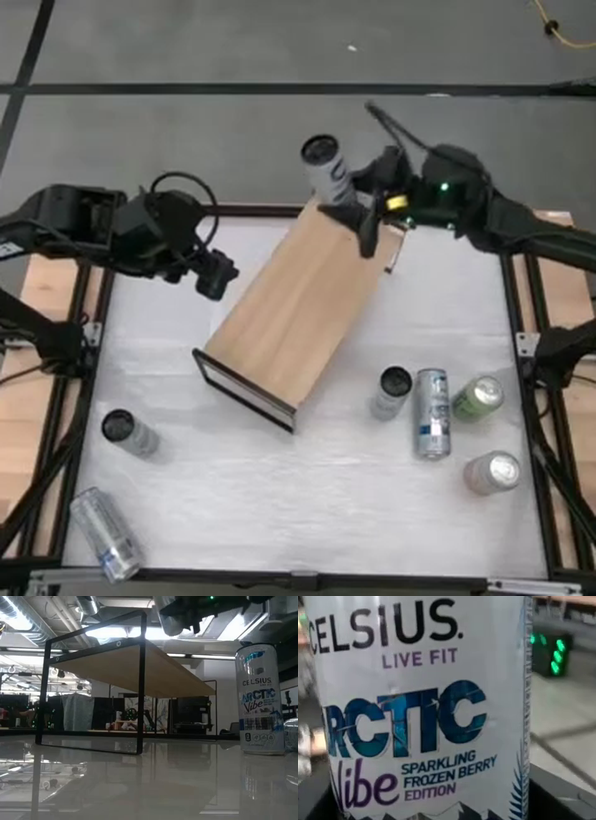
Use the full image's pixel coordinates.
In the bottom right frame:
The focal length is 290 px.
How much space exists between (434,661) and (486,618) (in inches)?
0.60

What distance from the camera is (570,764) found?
6.643 ft

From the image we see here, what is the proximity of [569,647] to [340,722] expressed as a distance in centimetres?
345.7

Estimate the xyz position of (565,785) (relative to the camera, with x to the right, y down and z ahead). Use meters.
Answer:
(0.032, 0.021, 0.083)

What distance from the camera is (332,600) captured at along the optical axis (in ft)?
0.208

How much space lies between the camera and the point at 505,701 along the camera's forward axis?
70 millimetres

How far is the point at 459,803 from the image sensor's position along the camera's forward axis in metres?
0.066

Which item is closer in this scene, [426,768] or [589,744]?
[426,768]

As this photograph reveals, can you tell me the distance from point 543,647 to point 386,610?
11.465 ft

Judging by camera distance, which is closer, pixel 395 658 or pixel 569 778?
pixel 395 658

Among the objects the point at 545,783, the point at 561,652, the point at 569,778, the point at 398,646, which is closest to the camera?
the point at 398,646

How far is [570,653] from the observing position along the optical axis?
327.9 cm

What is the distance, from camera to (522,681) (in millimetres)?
75

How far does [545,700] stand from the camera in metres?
2.840

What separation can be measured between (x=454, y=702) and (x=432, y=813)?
0.084ft

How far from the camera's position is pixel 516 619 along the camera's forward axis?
0.071m

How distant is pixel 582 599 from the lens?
2991 millimetres

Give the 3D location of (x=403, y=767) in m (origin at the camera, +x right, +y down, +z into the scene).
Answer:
(-0.010, 0.013, 0.063)

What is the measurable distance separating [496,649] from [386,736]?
0.031m

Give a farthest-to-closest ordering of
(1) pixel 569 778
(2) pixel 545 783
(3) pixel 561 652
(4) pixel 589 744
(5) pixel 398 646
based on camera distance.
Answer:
(3) pixel 561 652 > (4) pixel 589 744 > (1) pixel 569 778 > (2) pixel 545 783 > (5) pixel 398 646

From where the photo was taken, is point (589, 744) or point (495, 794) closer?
point (495, 794)

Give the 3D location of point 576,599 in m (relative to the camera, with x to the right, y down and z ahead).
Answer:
(1.218, -1.035, 3.037)
